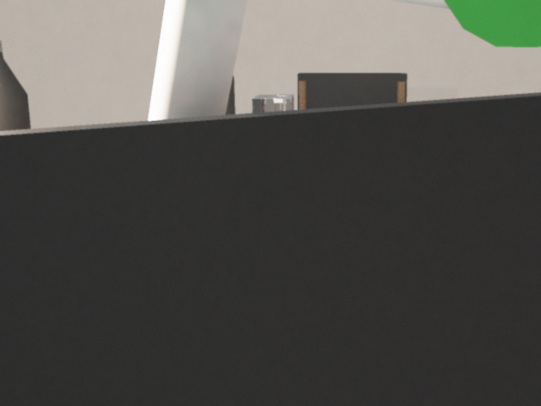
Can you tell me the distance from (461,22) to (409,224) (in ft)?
1.066

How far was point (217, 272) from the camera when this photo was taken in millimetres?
628

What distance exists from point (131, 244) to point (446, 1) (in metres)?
0.318

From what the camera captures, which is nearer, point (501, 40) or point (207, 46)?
point (501, 40)

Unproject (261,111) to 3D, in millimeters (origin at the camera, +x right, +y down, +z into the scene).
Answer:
(-16, -169, 1451)

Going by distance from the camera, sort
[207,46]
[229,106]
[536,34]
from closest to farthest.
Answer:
[536,34] < [207,46] < [229,106]

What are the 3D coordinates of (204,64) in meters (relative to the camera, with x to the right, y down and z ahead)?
(-0.053, -0.111, 0.632)

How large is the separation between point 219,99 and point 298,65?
12.660ft

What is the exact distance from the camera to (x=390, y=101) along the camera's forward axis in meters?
2.986

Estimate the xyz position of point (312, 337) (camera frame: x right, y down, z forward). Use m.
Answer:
(0.036, 0.116, 0.673)

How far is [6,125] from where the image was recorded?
111.0 centimetres

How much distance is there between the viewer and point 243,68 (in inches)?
178.15

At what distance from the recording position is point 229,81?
0.660 m

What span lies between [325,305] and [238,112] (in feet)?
13.069

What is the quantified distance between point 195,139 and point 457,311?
0.300 meters

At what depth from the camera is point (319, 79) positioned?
302.9 centimetres

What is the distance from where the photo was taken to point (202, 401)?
0.650 m

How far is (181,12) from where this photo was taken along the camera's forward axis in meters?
0.617

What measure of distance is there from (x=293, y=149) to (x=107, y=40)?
14.015 ft

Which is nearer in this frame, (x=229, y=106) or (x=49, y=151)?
(x=49, y=151)

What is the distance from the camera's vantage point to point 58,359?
0.598m

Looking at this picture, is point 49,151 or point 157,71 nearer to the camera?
point 49,151

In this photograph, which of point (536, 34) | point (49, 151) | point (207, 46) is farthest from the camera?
point (207, 46)
